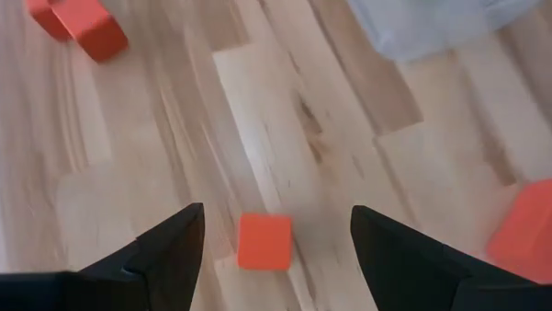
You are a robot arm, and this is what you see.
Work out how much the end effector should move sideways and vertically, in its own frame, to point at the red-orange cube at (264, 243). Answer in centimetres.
left 1 cm, down 4 cm

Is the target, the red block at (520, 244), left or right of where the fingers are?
right

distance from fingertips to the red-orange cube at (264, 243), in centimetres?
6 cm

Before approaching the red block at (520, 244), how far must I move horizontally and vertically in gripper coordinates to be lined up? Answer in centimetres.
right 15 cm, down 5 cm

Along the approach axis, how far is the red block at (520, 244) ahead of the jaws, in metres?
0.05 m

